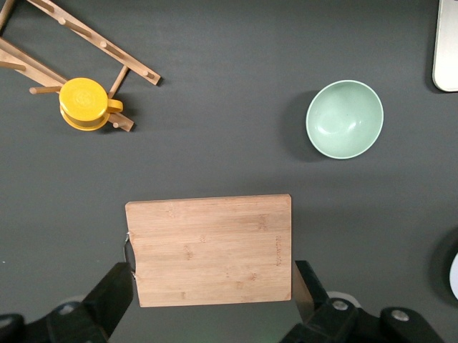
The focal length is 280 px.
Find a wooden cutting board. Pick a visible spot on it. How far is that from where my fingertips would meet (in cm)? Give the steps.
Where the fingertips would meet: at (213, 279), depth ≈ 16.4 cm
Wooden cutting board: at (207, 250), depth ≈ 57.5 cm
Ahead = object depth − fingertip depth = 57.5 − 16.4 = 41.1 cm
Right of the fingertips ≈ -3.8 cm
Down from the fingertips ≈ 9.5 cm
Distance = √(ahead² + right² + down²) = √(41.1² + (-3.8)² + 9.5²) = 42.4 cm
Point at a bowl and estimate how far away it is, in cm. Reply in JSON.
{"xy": [344, 121], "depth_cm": 52.4}
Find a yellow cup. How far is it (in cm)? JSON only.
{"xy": [86, 106], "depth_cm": 42.2}
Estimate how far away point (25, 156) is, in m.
0.54
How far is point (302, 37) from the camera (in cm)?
50.1
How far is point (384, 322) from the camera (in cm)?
9.5
